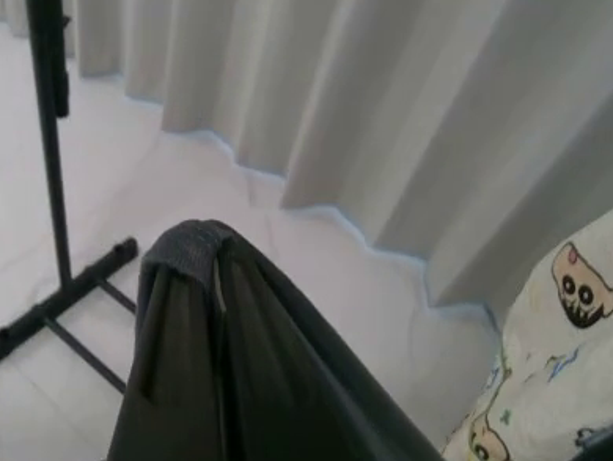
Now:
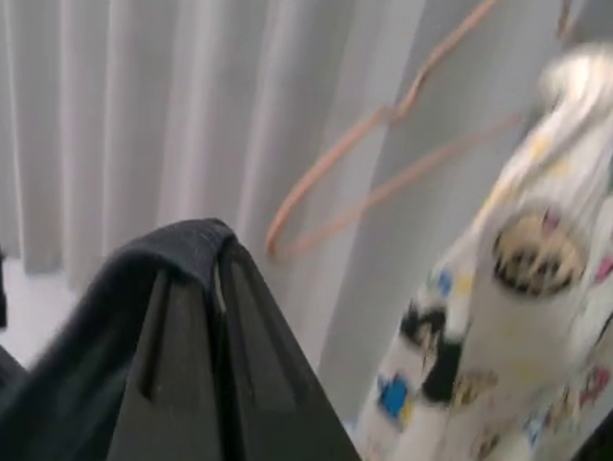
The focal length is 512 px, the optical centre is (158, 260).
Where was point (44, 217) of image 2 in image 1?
[102, 9]
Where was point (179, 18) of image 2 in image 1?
out of view
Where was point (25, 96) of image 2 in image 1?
out of view
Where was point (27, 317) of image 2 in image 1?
[82, 123]
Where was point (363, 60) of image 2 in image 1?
out of view
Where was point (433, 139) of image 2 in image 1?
out of view
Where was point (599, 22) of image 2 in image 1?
out of view
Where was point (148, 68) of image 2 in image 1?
out of view
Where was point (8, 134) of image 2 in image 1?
out of view
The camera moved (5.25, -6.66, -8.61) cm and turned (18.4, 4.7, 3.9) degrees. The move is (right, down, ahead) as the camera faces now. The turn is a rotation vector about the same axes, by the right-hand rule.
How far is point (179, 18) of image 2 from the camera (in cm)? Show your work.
Match in image 1: out of view, so can't triangulate
Estimated depth ~ 113.5 cm
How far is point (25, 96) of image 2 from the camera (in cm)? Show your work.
Match in image 1: out of view, so can't triangulate
Estimated depth ~ 147.4 cm
